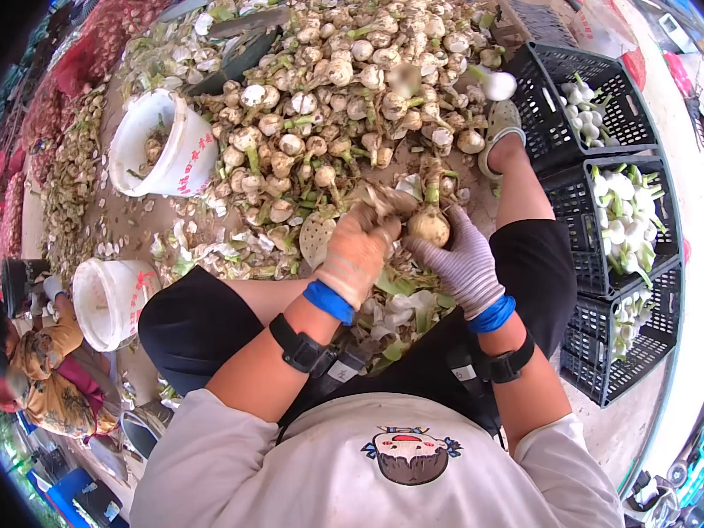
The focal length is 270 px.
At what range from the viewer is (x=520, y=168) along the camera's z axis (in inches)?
18.53

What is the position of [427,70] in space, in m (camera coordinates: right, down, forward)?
(0.152, -0.416, 0.458)

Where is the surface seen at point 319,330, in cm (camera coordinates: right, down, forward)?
(-3.2, 6.4, 25.9)

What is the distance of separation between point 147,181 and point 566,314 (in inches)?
30.44

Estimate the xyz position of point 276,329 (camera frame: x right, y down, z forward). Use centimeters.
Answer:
(-7.7, 6.5, 26.3)

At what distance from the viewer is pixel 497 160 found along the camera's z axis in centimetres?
53.5

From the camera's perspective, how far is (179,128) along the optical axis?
0.407 meters

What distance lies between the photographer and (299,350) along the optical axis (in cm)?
25.2

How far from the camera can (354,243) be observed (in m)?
0.255

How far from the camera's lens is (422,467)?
0.511 feet

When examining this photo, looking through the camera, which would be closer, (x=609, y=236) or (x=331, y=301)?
(x=331, y=301)

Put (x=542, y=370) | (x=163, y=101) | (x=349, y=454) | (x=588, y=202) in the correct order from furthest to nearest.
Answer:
(x=163, y=101) > (x=588, y=202) > (x=542, y=370) > (x=349, y=454)

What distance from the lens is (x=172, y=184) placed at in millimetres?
503

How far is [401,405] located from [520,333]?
0.168 meters

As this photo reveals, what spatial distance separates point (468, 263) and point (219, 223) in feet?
2.004

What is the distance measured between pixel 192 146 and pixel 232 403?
1.713ft

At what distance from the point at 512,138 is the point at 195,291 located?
0.715m

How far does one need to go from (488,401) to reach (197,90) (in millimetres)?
911

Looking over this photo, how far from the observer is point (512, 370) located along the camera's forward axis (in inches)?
9.42

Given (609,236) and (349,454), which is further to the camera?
(609,236)

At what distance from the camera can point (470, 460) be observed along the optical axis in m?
0.161

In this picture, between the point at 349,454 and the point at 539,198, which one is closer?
the point at 349,454

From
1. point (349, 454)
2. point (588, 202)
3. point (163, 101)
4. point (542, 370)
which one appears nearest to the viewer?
point (349, 454)
